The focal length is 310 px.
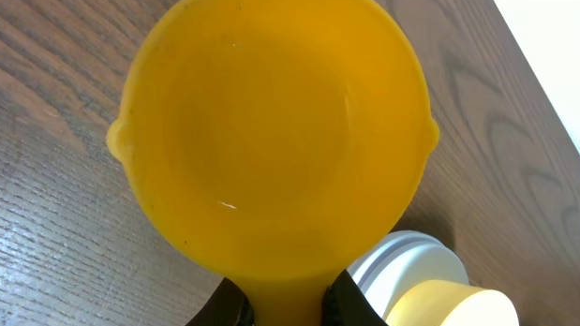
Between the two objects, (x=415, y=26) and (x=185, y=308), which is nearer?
(x=185, y=308)

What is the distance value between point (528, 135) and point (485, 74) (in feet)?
0.396

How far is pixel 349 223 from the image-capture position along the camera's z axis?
0.288ft

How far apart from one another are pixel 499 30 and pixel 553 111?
0.162m

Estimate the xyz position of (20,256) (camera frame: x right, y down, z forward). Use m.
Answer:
(-0.143, 0.050, 0.160)

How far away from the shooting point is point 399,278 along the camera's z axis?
0.238m

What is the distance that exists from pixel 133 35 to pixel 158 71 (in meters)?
0.126

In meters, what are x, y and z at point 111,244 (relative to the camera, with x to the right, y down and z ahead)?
(-0.106, 0.049, 0.180)

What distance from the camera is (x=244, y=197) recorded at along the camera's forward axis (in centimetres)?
8.9

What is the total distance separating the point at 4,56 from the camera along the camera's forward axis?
0.498 ft

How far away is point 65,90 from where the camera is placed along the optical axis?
164 millimetres

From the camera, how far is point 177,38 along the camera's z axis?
0.077m

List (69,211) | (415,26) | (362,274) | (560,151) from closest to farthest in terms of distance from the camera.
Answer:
(69,211), (362,274), (415,26), (560,151)

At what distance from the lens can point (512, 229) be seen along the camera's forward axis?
1.261 feet

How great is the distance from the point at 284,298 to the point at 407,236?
0.722 feet

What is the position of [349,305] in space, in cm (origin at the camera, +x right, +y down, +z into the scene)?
(1.2, 3.0, 6.3)

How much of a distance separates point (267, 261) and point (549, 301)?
0.567 metres

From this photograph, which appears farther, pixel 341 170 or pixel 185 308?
pixel 185 308

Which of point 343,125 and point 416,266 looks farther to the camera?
point 416,266

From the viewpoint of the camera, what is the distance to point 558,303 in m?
0.463

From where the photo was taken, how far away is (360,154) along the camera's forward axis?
0.089 m

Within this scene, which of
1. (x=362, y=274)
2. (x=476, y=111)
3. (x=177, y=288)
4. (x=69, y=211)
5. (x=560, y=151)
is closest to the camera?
(x=69, y=211)
